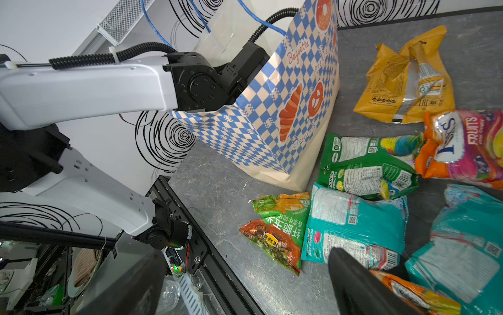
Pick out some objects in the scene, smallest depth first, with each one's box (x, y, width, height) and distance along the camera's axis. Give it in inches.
1. colorful candy bag: [370, 270, 91, 45], 7.8 in
2. colorful candy bag: [302, 183, 106, 87], 9.6 in
3. colorful candy bag: [317, 134, 106, 65], 11.3 in
4. colorful candy bag: [240, 193, 70, 83], 12.6 in
5. yellow snack bag: [354, 25, 101, 99], 13.0 in

